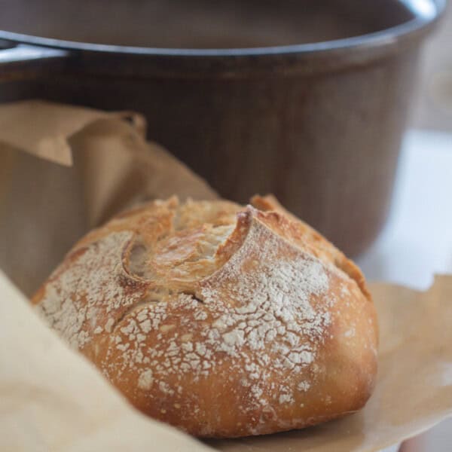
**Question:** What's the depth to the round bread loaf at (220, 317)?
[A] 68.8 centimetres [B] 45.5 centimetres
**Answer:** A

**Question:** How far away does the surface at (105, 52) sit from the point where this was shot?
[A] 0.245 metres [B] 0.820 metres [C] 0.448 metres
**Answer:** B

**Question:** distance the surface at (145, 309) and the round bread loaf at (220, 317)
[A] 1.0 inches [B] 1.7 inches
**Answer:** B

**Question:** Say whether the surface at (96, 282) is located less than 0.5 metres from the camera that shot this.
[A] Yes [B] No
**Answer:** B

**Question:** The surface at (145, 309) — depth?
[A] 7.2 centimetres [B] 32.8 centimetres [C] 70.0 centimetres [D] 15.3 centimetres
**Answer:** C

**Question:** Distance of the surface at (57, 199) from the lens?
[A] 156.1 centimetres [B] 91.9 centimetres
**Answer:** B

